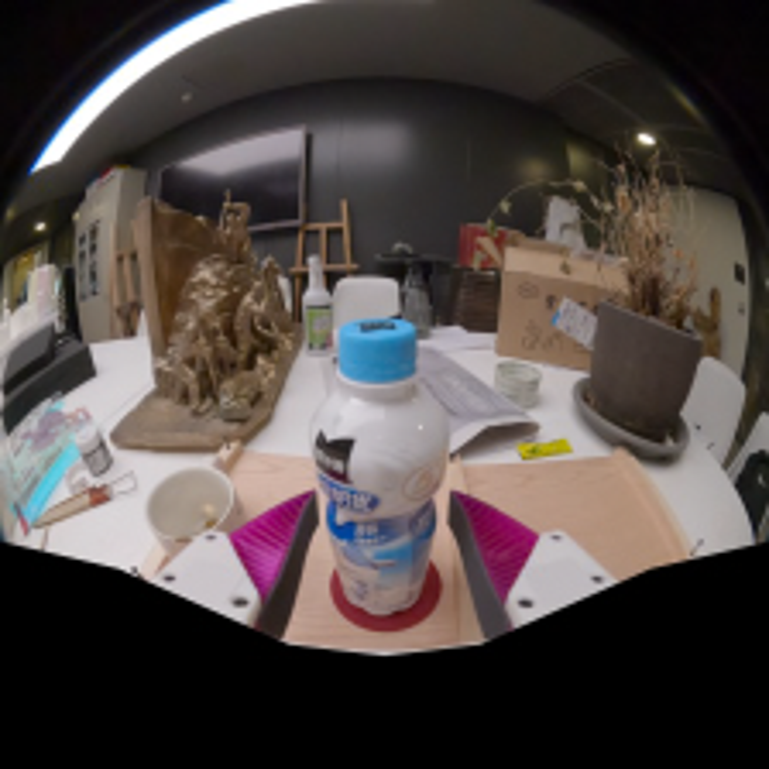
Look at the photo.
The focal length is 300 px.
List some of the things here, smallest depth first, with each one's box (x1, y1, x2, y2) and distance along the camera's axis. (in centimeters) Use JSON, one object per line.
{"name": "white bottle", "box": [309, 319, 450, 615], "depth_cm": 9.9}
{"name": "red round coaster", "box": [330, 563, 443, 632], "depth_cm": 18.9}
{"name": "white cup", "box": [148, 467, 244, 556], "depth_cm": 22.1}
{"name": "wooden tray", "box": [230, 450, 687, 652], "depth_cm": 25.8}
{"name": "yellow label", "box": [518, 439, 573, 460], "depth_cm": 36.4}
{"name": "bronze sculpture", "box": [113, 192, 302, 450], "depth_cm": 40.7}
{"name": "cardboard box", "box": [494, 247, 625, 371], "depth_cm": 61.6}
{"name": "white bottle", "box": [302, 254, 333, 354], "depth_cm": 64.8}

